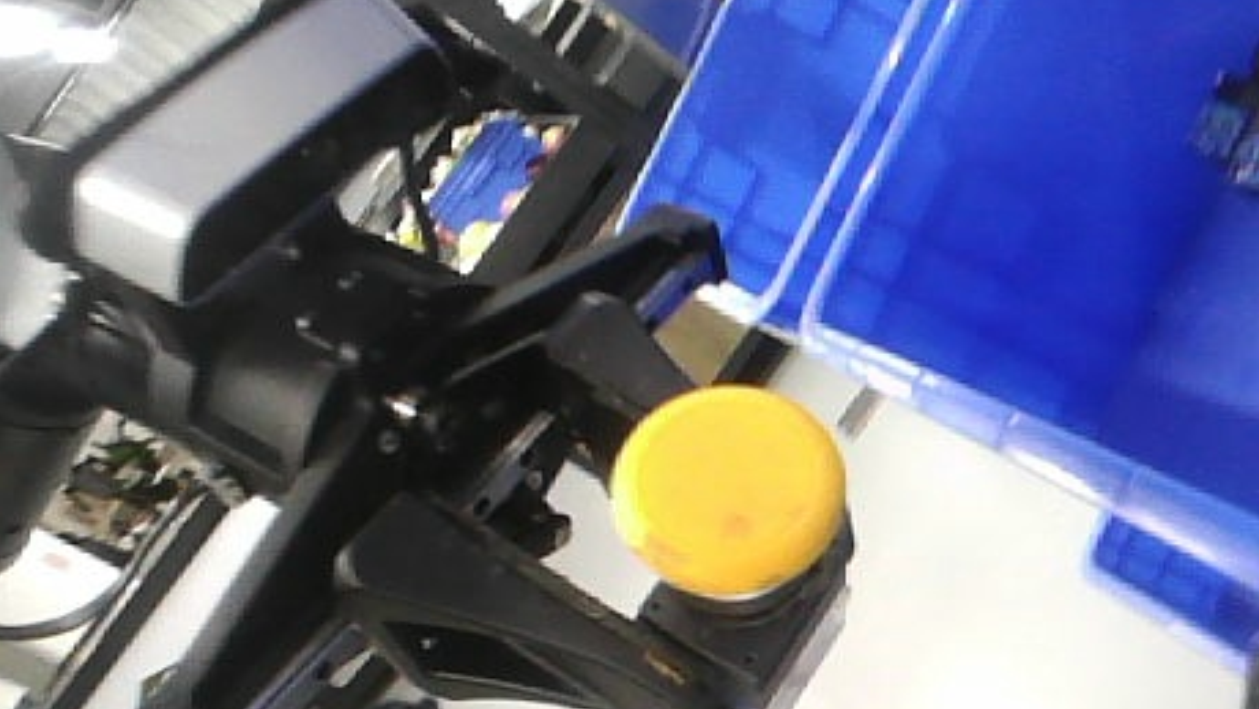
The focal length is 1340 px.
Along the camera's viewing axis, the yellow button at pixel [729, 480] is 21.7cm out.
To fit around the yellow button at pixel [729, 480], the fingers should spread 3.7cm.
